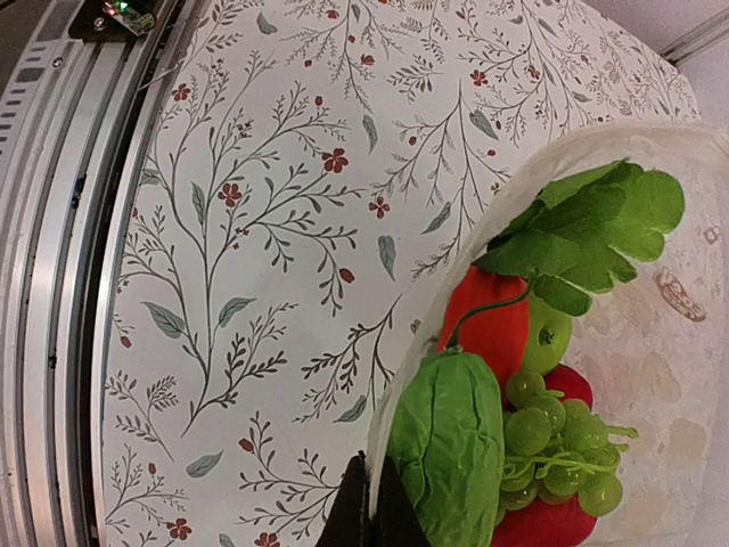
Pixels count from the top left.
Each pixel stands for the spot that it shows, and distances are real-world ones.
| measured distance the point at x=37, y=347 to the point at x=351, y=25 | 35.2 cm |
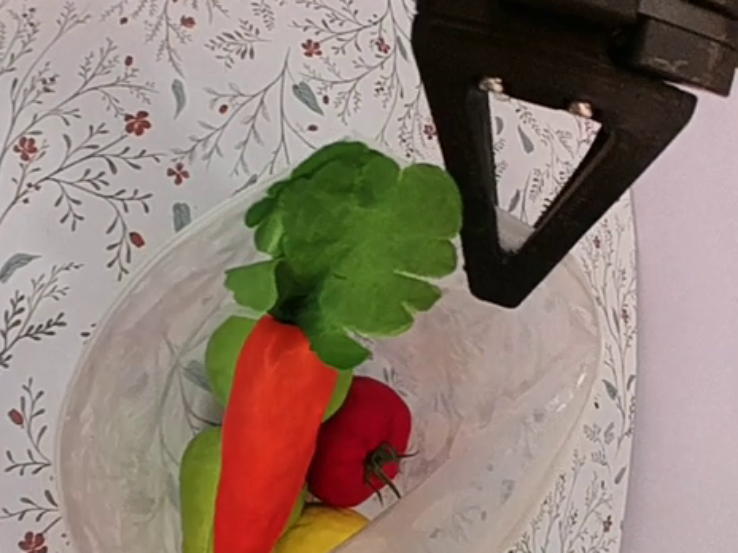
| measured distance the point at x=56, y=320 to the point at x=318, y=129 | 23.7 cm |
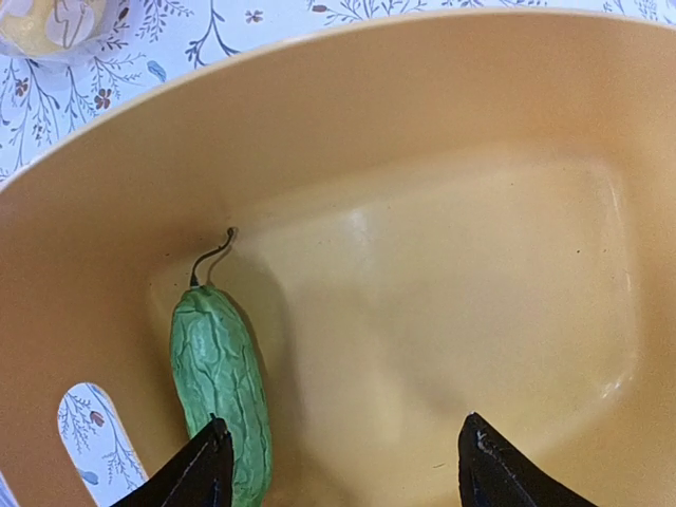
| measured distance the point at x=226, y=204 to the point at x=41, y=323 | 8.6 cm |
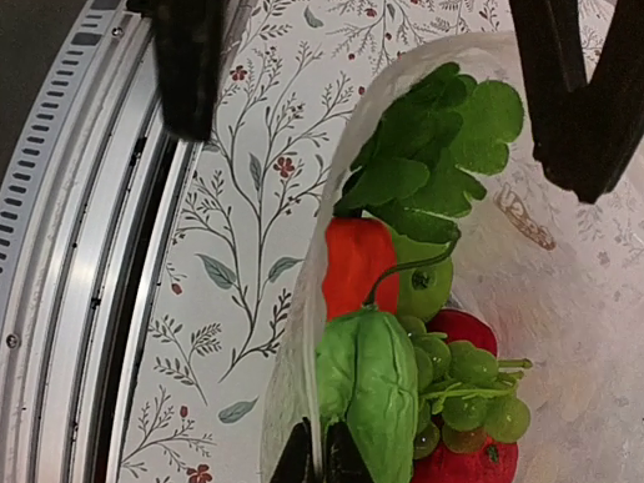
| measured distance the point at x=614, y=251 to the point at x=49, y=396 | 51.1 cm |
